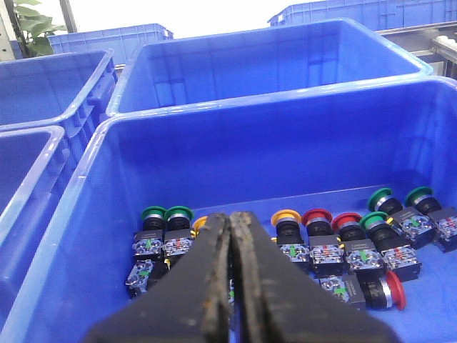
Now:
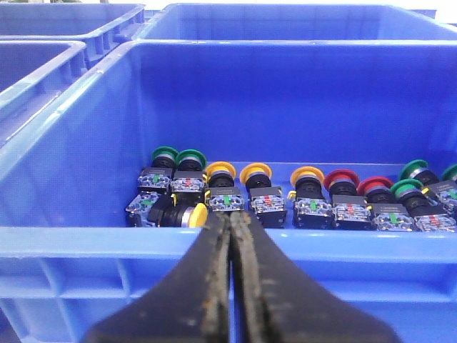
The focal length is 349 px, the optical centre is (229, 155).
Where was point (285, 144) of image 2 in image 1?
[263, 185]
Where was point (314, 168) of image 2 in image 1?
[291, 211]
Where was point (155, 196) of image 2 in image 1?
[150, 264]
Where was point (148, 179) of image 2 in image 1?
[141, 245]
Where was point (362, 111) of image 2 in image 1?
[327, 148]
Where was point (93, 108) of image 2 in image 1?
[83, 214]
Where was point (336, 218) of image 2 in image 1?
[314, 261]
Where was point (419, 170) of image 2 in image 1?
[385, 198]
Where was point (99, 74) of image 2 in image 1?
[83, 180]
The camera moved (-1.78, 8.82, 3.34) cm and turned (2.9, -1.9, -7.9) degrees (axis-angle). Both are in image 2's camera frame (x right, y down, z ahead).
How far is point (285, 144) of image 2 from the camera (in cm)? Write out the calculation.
Same point in image 1: (263, 185)
Lens distortion: small
Corrected for the turn = (263, 185) rotated by (-2.9, 1.9, 7.9) degrees = (269, 208)
Parallax in y = 208 - 144 = 64 px
Pixels from centre = 208 - 155 = 53 px
Depth = (focal length * move down - pixels from centre * move ahead) / parallax = (349 * 8.82 - 53 * 3.34) / 64 = (3078.18 - 177.02) / 64 = 2901.16 / 64 = 45.3 cm
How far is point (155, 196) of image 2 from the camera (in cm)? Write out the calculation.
Same point in image 1: (150, 264)
Lens distortion: small
Corrected for the turn = (150, 264) rotated by (-2.9, 1.9, 7.9) degrees = (145, 271)
Parallax in y = 271 - 196 = 75 px
Pixels from centre = 271 - 155 = 116 px
Depth = (focal length * move down - pixels from centre * move ahead) / parallax = (349 * 8.82 - 116 * 3.34) / 75 = (3078.18 - 387.44) / 75 = 2690.74 / 75 = 35.9 cm
